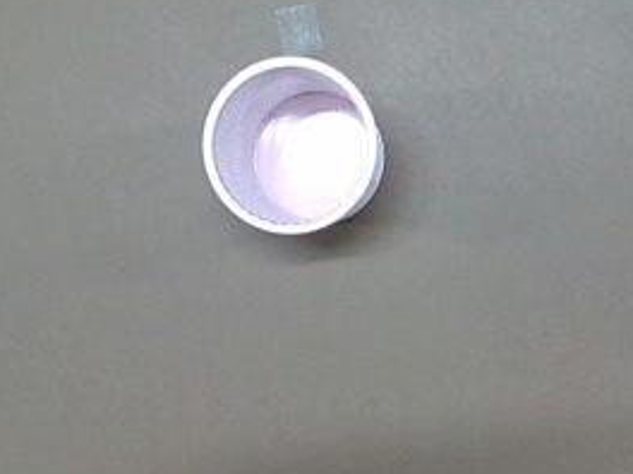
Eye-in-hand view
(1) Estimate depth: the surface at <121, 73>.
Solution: 59.0 cm
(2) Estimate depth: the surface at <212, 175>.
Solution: 48.8 cm
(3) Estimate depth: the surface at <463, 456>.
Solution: 56.8 cm
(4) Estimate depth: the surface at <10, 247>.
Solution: 60.2 cm
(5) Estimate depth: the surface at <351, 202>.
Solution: 47.4 cm
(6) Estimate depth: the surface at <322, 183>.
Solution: 56.9 cm
